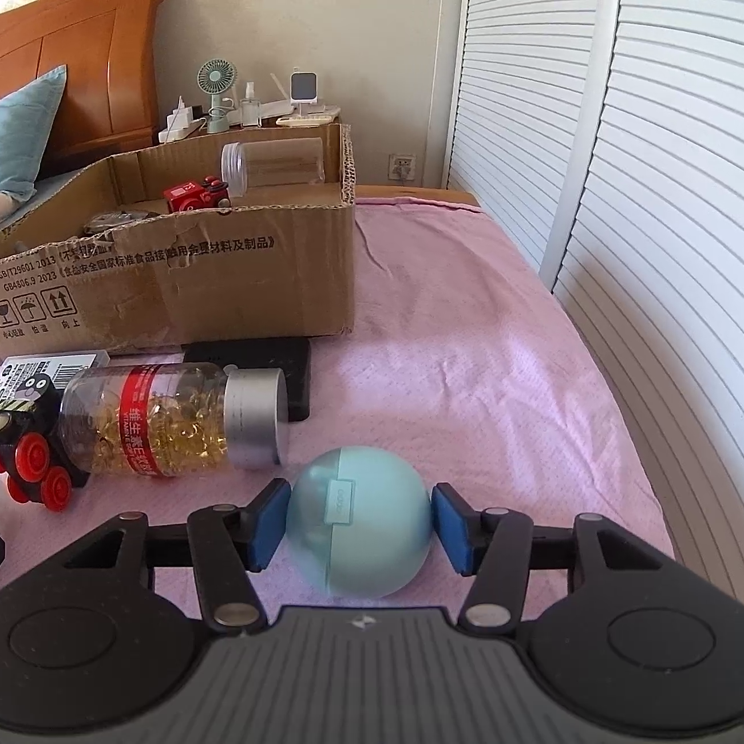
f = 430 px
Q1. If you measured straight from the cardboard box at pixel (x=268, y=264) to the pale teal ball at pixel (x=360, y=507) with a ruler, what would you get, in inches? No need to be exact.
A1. 5

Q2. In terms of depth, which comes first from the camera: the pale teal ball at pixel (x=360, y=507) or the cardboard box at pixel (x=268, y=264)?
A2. pale teal ball

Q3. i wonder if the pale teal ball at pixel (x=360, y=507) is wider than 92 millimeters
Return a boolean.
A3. False

